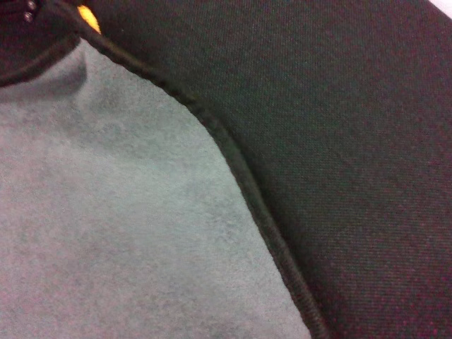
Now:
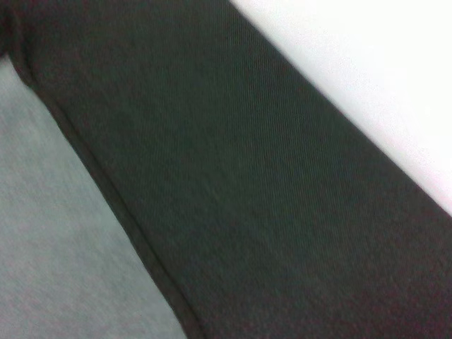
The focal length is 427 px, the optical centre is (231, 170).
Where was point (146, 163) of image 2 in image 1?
[273, 129]
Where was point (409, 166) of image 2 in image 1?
out of view
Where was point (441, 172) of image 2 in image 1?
out of view
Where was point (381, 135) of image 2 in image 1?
out of view
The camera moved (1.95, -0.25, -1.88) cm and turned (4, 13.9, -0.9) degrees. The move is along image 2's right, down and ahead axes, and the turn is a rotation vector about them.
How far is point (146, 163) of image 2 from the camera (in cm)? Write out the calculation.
Same point in image 1: (273, 129)
Lens distortion: small
Without the rotation = (273, 129) rotated by (-4, -13.9, 0.9) degrees = (169, 159)
Parallax in x = 169 - 146 = 23 px
Pixels from centre = 169 - 231 = -62 px
Depth = (focal length · move right - pixels from centre · move ahead) / parallax = (427 · 1.95 - (-62) · (-1.88)) / 23 = (832.65 - 116.56) / 23 = 716.09 / 23 = 31.1 cm
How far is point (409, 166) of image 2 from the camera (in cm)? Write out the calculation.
Same point in image 1: out of view, so can't triangulate
Depth by eye ≈ 34.4 cm
